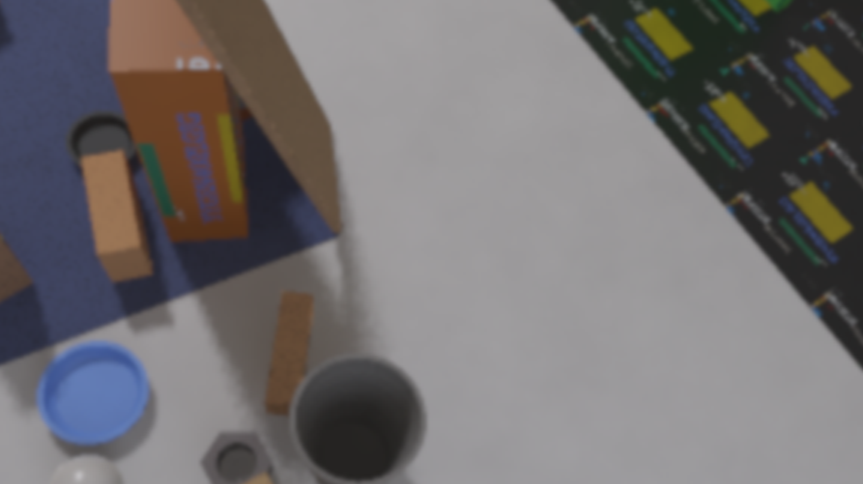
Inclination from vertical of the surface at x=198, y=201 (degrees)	0
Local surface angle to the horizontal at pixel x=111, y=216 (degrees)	0
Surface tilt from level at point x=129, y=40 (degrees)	0
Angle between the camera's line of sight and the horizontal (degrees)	62
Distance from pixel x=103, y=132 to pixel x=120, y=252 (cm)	12.5
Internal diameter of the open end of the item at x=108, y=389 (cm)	6.1
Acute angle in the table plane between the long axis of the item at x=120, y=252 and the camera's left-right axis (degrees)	73
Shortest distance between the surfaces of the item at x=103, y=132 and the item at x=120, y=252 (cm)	0.9
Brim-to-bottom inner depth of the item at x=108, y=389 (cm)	0.9
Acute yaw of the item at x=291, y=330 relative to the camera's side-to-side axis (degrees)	86
